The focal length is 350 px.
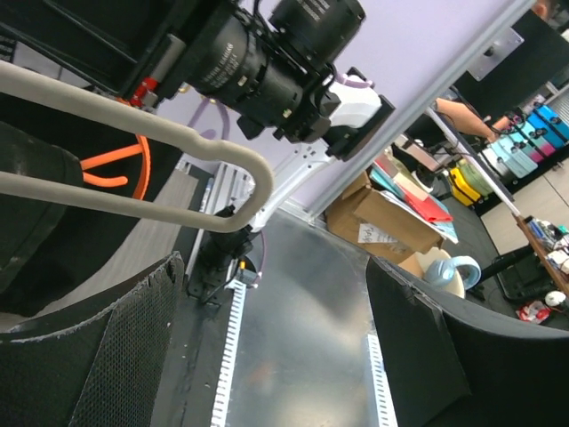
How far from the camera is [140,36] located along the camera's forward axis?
0.199m

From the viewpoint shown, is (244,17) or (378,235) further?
(378,235)

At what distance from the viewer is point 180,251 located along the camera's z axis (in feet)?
2.301

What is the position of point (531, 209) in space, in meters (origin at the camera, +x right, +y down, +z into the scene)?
(3.482, -0.085, 4.889)

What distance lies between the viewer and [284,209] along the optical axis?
3.212ft

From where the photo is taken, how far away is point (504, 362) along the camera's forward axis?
58mm

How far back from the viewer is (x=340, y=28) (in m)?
0.263

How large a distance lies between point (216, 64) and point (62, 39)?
0.084 meters

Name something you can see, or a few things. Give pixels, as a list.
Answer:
- beige hanger (179, 143)

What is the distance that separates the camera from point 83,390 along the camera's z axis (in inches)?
2.79

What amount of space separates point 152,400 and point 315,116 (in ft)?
0.877

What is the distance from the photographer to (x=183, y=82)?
212 mm

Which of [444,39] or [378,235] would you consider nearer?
[444,39]

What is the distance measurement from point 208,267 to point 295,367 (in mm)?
261

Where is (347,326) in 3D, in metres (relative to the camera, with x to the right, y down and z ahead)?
(0.148, 0.265, 0.835)

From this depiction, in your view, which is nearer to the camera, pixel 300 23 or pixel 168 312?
pixel 168 312

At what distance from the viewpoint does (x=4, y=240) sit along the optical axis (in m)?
0.367

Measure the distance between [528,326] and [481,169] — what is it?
0.947 metres
